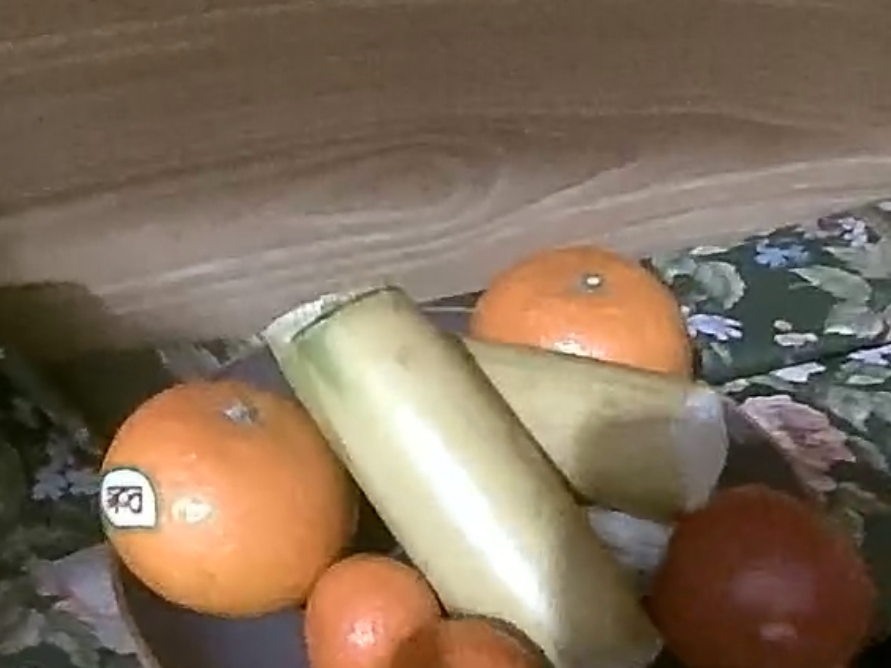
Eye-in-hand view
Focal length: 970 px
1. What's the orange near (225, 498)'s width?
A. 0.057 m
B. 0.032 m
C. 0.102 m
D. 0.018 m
A
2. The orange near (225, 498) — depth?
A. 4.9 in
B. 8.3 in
B
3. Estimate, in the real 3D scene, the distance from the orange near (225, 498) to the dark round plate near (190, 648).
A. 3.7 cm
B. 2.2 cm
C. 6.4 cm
A
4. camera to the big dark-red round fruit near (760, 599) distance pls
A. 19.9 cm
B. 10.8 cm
A
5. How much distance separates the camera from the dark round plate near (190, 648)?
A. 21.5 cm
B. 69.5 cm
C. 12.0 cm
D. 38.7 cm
A
